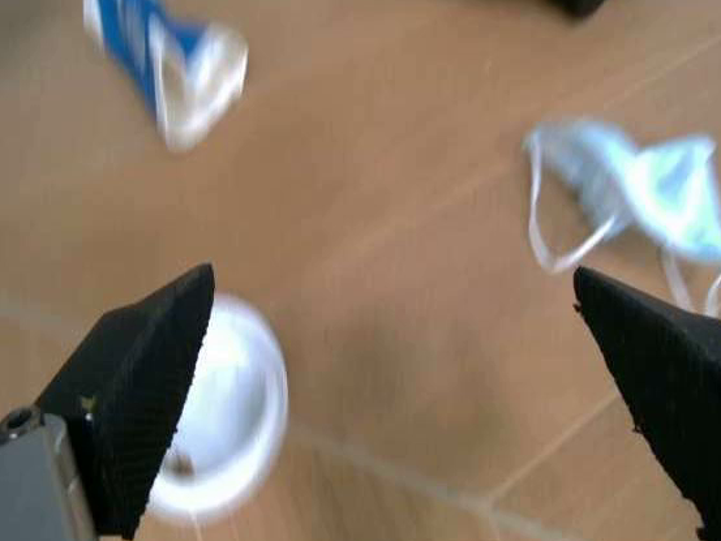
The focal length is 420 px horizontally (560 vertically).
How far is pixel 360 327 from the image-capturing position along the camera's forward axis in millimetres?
271

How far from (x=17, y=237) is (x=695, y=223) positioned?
45.2cm

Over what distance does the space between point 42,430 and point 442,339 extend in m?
0.233

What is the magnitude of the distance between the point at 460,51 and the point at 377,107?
0.091 metres

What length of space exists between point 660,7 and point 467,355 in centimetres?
34.3

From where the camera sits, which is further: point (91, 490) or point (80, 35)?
point (80, 35)

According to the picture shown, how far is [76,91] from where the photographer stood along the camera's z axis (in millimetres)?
329

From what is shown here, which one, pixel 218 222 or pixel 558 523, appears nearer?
pixel 558 523

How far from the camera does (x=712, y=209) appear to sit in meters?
0.275

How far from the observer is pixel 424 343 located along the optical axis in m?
0.270

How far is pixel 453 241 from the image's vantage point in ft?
0.978

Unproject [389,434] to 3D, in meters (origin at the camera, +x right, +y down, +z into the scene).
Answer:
(0.017, 0.073, 0.248)

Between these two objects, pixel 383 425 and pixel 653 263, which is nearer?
pixel 383 425

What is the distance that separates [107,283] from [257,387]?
0.121 meters

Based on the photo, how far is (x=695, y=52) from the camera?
1.254ft

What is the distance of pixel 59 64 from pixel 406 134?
0.291m

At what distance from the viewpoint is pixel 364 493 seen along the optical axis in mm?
236

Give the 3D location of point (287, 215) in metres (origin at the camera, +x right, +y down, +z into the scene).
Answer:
(-0.053, -0.030, 0.299)

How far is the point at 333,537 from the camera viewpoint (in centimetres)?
22.7

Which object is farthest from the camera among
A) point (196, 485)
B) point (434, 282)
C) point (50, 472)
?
point (434, 282)

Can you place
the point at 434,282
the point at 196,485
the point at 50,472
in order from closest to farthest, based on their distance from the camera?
the point at 50,472 → the point at 196,485 → the point at 434,282

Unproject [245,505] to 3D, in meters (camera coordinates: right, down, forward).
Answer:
(-0.064, 0.098, 0.231)

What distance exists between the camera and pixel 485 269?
0.957ft
